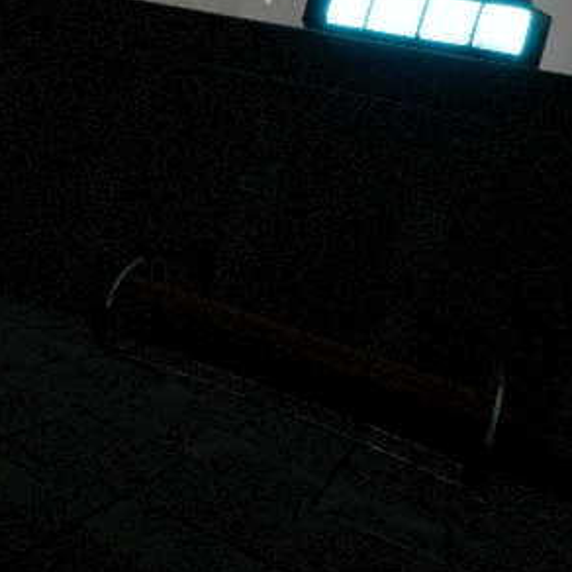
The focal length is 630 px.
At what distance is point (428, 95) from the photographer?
3335mm

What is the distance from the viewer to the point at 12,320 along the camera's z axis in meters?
3.18

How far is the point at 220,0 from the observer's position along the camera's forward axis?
61828mm

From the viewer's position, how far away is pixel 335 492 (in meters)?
2.21

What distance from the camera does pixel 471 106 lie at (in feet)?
10.8

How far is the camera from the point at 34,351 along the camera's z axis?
2745 millimetres

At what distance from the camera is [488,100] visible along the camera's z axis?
128 inches

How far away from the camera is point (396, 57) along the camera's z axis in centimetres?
338
